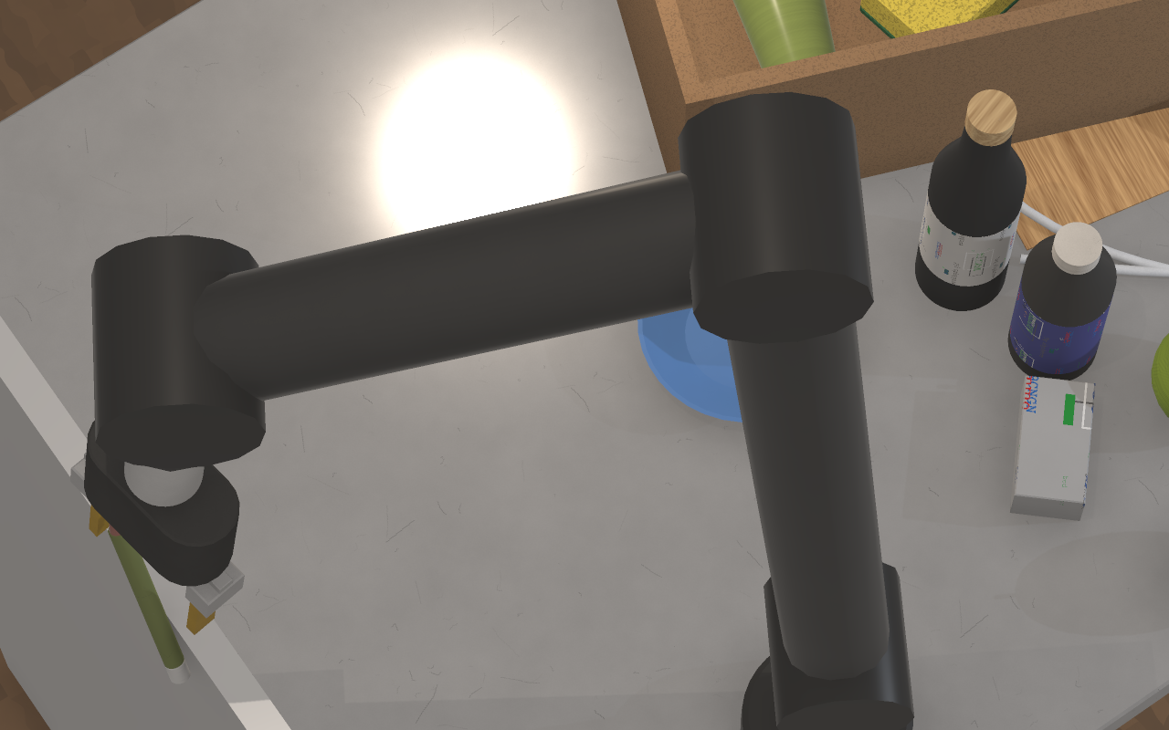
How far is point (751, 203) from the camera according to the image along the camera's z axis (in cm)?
180.1

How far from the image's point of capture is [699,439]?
2623 mm

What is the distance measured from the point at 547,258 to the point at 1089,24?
0.81 metres

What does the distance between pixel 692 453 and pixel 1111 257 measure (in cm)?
30.8

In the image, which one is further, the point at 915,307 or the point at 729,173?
the point at 915,307

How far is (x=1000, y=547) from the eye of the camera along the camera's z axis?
2.59 m

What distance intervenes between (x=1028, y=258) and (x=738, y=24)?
30.1cm

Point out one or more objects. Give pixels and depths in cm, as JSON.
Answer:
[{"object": "box", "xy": [1052, 448], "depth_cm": 258.5}]

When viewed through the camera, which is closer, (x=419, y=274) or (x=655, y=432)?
(x=419, y=274)

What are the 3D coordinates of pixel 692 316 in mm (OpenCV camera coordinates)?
(71, -32, 2653)

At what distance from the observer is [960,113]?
2640 mm

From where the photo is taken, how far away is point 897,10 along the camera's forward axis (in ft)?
8.85

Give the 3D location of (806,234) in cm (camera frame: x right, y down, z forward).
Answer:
(9.8, -5.7, 179.4)

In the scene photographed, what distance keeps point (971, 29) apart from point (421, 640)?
517 mm

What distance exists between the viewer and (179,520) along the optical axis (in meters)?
2.07

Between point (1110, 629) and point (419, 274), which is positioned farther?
point (1110, 629)

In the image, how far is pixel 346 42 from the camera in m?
2.74

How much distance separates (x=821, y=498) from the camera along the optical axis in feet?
6.84
